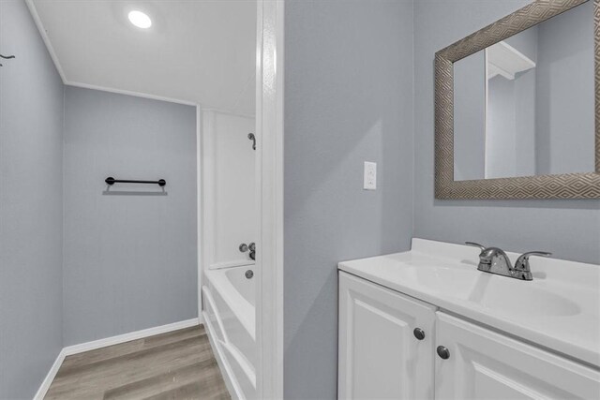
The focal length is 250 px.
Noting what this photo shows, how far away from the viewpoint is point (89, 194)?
208 cm

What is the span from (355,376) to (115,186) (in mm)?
2322

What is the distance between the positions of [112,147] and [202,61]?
113cm

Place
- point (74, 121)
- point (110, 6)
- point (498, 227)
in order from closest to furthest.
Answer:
point (498, 227)
point (110, 6)
point (74, 121)

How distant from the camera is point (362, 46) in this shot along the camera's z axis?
1.09 m

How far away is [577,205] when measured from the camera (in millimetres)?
806

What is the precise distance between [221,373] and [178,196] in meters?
1.55

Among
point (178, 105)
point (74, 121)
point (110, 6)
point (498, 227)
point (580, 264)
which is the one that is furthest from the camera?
point (178, 105)

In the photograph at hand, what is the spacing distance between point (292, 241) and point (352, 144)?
1.60ft

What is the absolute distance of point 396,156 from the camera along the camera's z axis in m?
1.23

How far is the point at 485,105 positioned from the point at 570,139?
12.8 inches

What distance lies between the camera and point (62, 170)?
197 centimetres

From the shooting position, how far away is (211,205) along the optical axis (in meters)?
2.57

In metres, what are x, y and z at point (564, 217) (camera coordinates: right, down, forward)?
(0.88, 0.06, 0.83)

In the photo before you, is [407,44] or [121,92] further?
[121,92]

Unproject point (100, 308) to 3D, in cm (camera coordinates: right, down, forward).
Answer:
(-169, 92, 211)

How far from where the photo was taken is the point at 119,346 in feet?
6.97

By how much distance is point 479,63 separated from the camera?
1.06 meters

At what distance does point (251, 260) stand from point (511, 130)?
2409 millimetres

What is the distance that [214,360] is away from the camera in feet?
6.33

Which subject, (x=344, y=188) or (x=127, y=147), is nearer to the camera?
(x=344, y=188)

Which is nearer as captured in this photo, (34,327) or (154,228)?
(34,327)

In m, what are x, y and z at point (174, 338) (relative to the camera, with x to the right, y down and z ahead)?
(-1.12, 1.24, 2.23)
